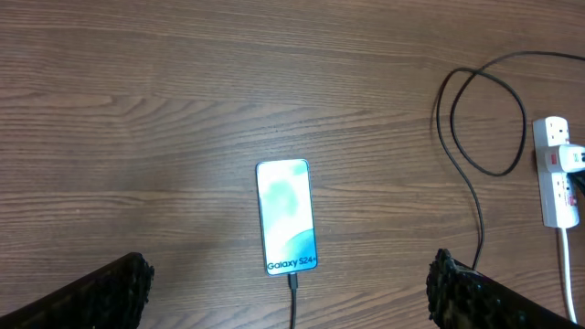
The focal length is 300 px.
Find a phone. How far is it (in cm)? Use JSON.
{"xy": [283, 177], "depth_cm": 42.4}
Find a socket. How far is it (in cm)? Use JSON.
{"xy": [549, 127], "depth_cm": 54.8}
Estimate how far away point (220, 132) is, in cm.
41.4
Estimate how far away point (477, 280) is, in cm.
7.6
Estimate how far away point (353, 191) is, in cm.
46.0
